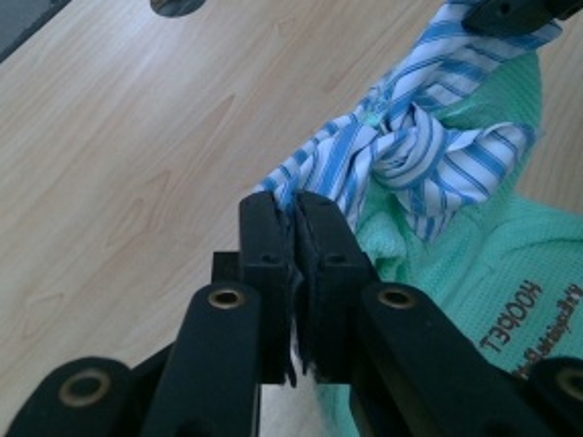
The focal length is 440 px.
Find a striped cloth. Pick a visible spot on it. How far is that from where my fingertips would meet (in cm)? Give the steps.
Where the fingertips would meet: at (275, 232), depth ~ 11.4 cm
Striped cloth: at (441, 167), depth ~ 12.7 cm
Forward = object depth - fingertip depth = 12.7 - 11.4 = 1.3 cm
Right of the fingertips ~ 4.9 cm
Down from the fingertips ~ -1.8 cm
Distance = sqrt(forward**2 + right**2 + down**2) = sqrt(1.3**2 + 4.9**2 + (-1.8)**2) = 5.4 cm
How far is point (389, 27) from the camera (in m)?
0.315
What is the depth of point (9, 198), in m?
0.295
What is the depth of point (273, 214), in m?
0.095
